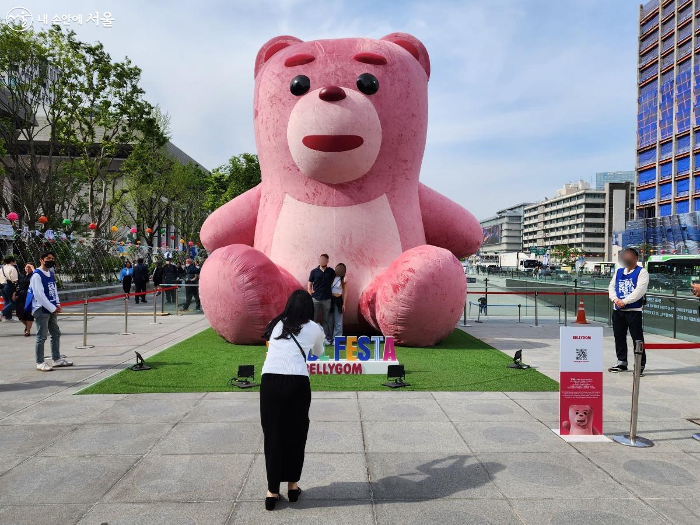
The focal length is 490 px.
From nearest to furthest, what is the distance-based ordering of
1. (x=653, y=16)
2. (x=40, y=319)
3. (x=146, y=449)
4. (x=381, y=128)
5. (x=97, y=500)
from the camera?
(x=97, y=500) → (x=146, y=449) → (x=40, y=319) → (x=381, y=128) → (x=653, y=16)

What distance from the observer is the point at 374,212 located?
7672 millimetres

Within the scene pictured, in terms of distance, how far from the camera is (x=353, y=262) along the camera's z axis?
24.8ft

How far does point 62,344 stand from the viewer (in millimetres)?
8492

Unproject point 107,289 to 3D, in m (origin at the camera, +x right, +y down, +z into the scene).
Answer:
(-10.19, 1.12, 20.61)

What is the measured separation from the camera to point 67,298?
661 inches

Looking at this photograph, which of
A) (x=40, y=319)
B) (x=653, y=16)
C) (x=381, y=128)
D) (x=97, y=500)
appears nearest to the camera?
(x=97, y=500)

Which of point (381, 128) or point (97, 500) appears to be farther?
point (381, 128)

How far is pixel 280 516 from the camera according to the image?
107 inches

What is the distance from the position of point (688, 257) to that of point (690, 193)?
29773 mm

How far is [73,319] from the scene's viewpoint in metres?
12.2

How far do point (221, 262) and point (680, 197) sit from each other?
207 feet

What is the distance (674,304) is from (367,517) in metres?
9.71

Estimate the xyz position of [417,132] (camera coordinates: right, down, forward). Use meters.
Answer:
(1.10, -2.12, 7.98)

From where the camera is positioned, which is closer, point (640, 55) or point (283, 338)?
point (283, 338)

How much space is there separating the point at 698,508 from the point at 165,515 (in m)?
3.03

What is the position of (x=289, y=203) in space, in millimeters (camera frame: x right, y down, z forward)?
(-962, -944, 7816)

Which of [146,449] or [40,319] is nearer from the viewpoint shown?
[146,449]

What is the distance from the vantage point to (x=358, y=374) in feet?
19.8

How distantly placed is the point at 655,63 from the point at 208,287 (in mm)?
73720

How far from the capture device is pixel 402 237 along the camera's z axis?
789 centimetres

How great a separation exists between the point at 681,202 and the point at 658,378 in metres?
60.7

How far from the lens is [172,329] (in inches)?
402
